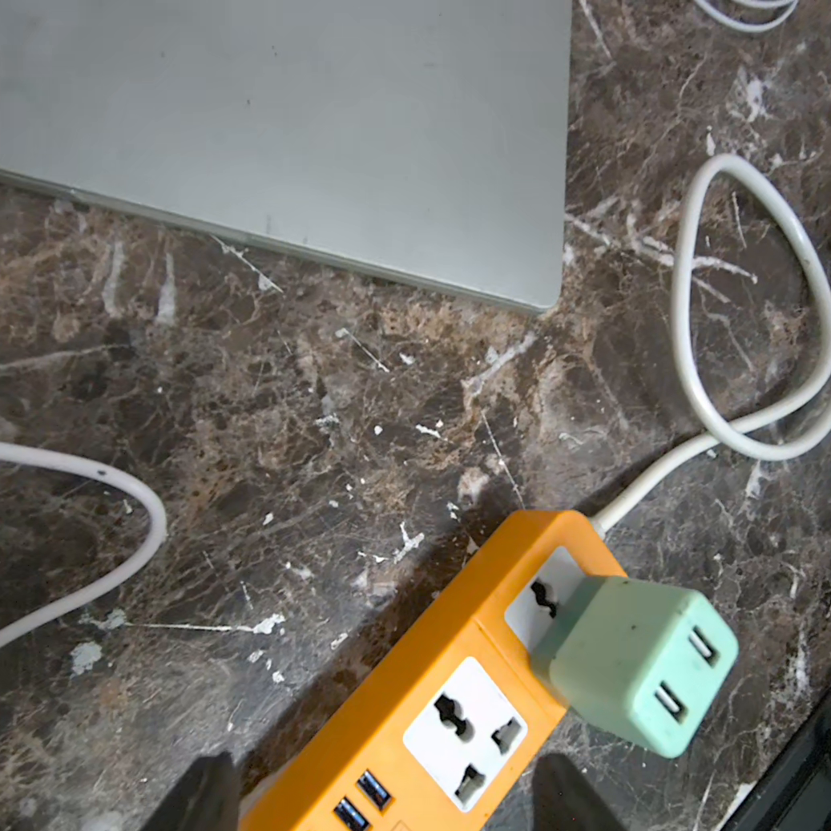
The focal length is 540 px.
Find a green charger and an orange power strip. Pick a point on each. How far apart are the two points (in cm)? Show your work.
Green charger: pixel (634, 652), depth ≈ 15.1 cm
Orange power strip: pixel (372, 812), depth ≈ 16.2 cm
Offset in the image plane ≈ 8.8 cm
Depth offset = 16.2 - 15.1 = 1.1 cm
Distance = √(offset in the image plane² + depth offset²) = √(8.8² + 1.1²) = 8.9 cm
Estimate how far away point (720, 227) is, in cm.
27.5
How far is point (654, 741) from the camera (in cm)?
14.5
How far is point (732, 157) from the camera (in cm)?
25.7
